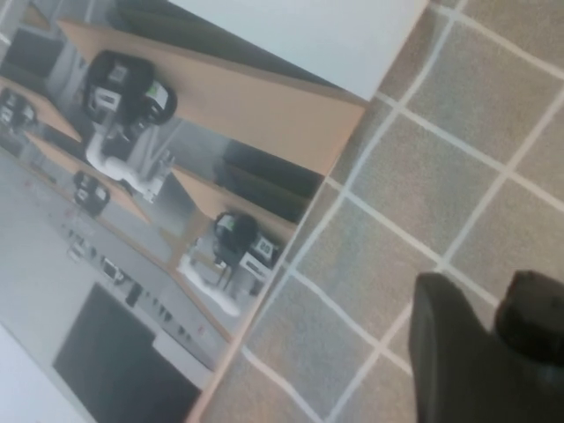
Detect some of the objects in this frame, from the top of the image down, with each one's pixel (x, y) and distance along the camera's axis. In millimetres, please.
1. white board: [352, 45], 222 mm
2. white robot arm workstation: [124, 101], 273 mm
3. white board: [164, 344], 242 mm

